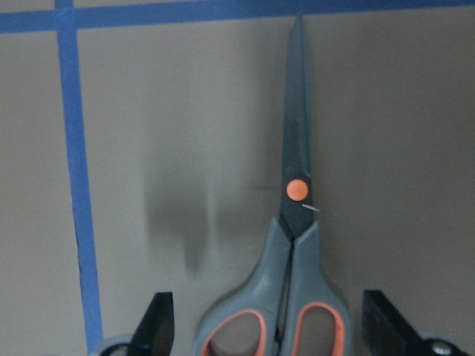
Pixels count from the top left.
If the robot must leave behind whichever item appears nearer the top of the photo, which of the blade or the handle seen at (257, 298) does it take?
the handle

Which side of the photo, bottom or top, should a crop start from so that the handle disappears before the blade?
bottom

